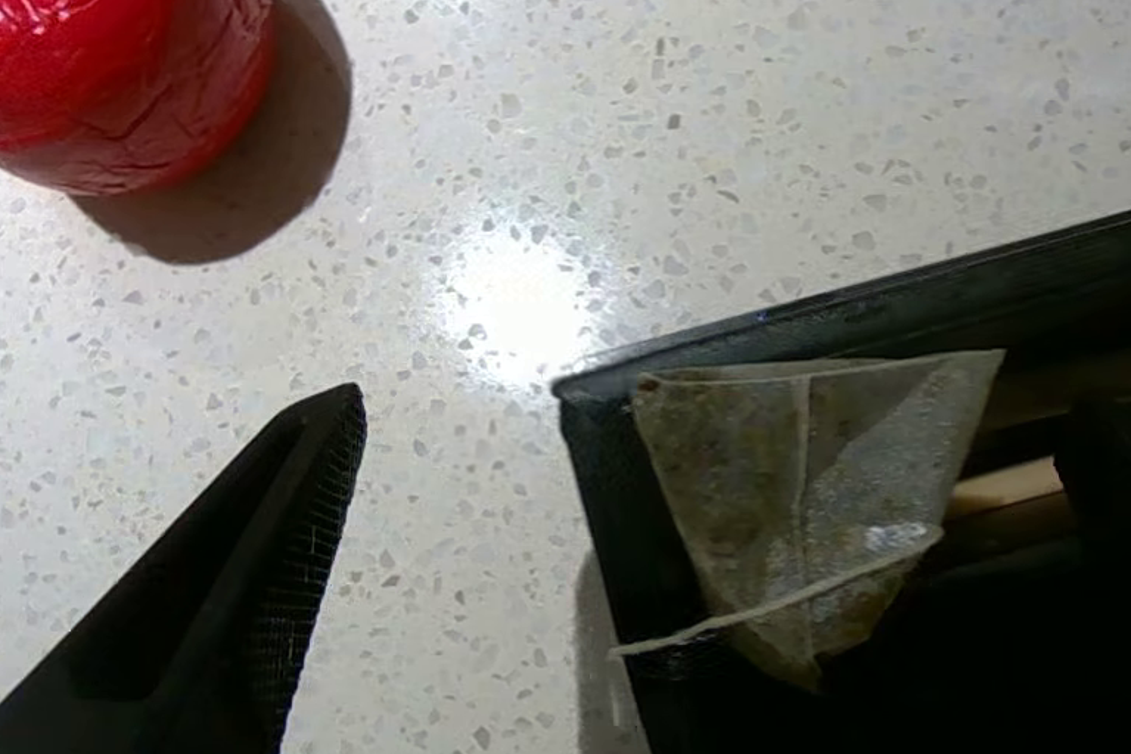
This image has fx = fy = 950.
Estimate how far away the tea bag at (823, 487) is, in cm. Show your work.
Real size ≈ 3.6 cm
Edges: (817, 360), (832, 653)
Size in pixels = √((832 − 817)² + (653 − 360)²) = 293 px
Depth = focal length × real size ÷ size in pixels = 950 × 3.6 ÷ 293 = 11.7 cm
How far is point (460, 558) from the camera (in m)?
0.21
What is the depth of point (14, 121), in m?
0.17
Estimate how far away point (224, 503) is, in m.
0.10
